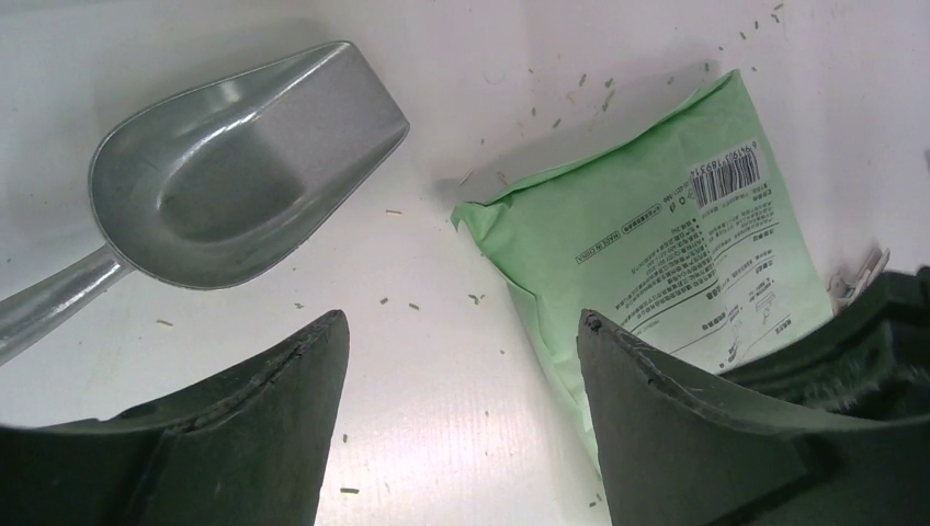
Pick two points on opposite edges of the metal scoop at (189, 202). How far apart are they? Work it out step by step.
Actual size ≈ 8.0 cm
Endpoints: (156, 104), (219, 288)
Size in pixels = √((219 - 156)² + (288 - 104)²) = 194 px
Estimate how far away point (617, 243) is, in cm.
27.7
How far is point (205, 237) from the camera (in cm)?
22.5
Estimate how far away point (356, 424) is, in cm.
26.1
